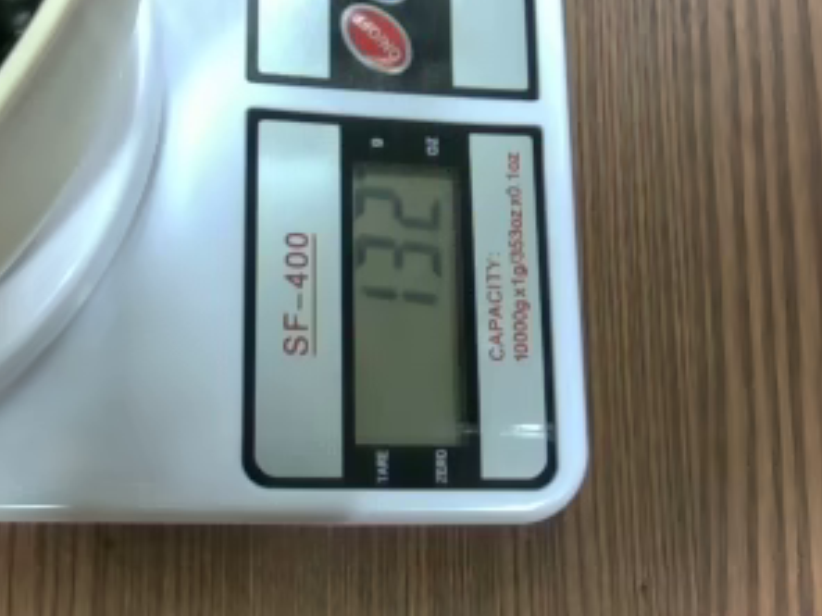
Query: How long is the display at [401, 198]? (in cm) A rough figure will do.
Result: 5
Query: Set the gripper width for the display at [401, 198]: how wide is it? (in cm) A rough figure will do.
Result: 2
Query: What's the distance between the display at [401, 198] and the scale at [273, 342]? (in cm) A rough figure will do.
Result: 4
